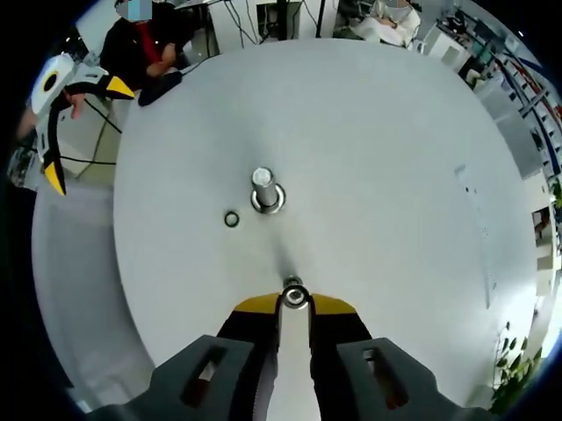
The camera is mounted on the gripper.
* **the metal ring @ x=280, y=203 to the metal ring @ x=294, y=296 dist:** 9.7cm
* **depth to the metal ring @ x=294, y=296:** 12.4cm
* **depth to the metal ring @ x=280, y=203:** 18.9cm
